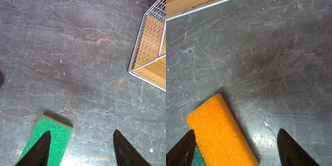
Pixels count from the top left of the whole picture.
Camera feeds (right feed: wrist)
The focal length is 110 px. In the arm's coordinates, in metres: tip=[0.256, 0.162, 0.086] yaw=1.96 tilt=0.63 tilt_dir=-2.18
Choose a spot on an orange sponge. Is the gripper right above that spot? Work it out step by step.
Orange sponge: pixel (221, 136)
Where the gripper would land: (252, 112)
Error right in the picture: about -0.041 m
Error up in the picture: about -0.030 m
Picture right, in the arm's axes = (cos(yaw), sin(yaw)) = (cos(1.96), sin(1.96)) = (-0.379, 0.925)
Picture up, in the arm's axes = (-sin(yaw), cos(yaw)) = (-0.925, -0.379)
Move = error right * picture right + error up * picture up = -0.041 * (-0.379, 0.925) + (-0.030) * (-0.925, -0.379) = (0.043, -0.027) m
New position = tip + move = (0.256, 0.162) + (0.043, -0.027) = (0.299, 0.135) m
Length of the move = sqrt(0.043^2 + (-0.027)^2) = 0.051 m
Lined up (within 0.02 m)? 0.051 >= 0.02, so no
